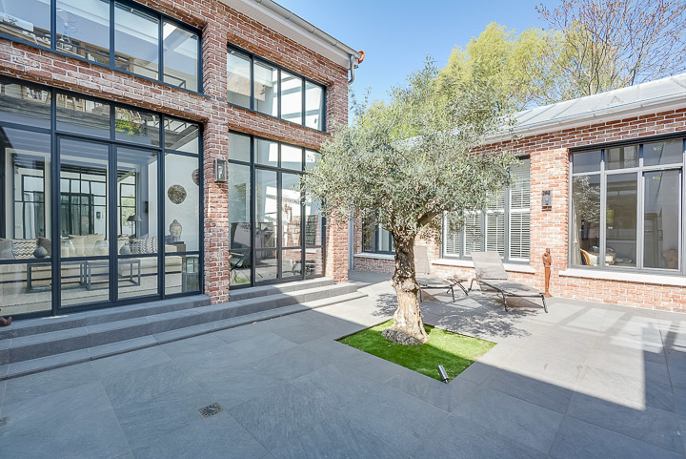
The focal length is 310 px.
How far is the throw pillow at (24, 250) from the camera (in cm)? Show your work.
Edge pixels: (11, 247), (36, 247)
Real size ≈ 32.7 cm
Size in pixels = 36 - 11 = 25 px
Depth = focal length * real size / size in pixels = 310 * 32.7 / 25 = 405.5 cm
